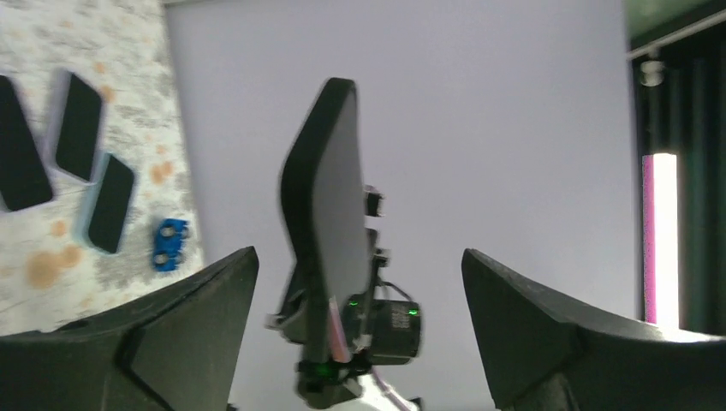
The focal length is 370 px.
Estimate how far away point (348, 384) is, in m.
0.396
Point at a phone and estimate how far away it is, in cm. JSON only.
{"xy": [79, 107], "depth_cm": 50.6}
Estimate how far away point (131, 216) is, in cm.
60.2
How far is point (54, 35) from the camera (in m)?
0.490
